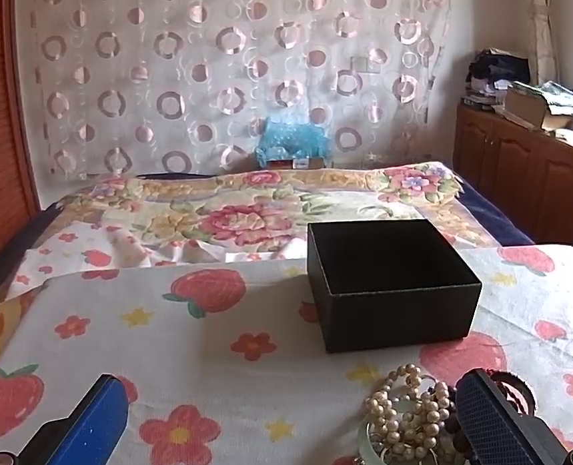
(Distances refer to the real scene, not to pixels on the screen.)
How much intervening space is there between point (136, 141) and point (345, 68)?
1179 mm

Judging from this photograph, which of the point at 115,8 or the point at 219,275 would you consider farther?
the point at 115,8

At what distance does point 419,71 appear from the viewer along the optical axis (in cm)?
205.3

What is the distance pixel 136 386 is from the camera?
0.924ft

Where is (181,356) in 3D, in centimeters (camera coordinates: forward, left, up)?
(31.5, 8.5, -9.9)

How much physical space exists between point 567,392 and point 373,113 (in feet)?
6.820

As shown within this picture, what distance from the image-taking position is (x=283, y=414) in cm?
26.2

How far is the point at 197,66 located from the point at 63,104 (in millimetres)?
762

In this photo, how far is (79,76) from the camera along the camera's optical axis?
6.143ft

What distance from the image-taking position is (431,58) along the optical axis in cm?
204.9

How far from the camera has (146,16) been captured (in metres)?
1.808

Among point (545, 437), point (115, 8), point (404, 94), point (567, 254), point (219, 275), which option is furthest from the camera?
point (404, 94)

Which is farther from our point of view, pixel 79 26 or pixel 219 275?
pixel 79 26

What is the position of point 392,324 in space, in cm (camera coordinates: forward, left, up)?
(30.8, -8.3, -7.2)

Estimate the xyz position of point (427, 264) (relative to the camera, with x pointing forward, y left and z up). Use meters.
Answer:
(0.397, -0.143, -0.031)

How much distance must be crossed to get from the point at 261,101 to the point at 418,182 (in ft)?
3.388

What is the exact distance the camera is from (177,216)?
127.0 cm

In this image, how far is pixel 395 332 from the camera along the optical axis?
0.312 m

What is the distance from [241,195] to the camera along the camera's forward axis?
4.555ft

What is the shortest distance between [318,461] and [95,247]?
93.3 cm

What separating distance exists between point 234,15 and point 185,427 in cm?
205.8

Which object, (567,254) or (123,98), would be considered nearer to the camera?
(567,254)

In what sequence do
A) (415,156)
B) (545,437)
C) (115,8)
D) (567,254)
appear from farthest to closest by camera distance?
(415,156) → (115,8) → (567,254) → (545,437)
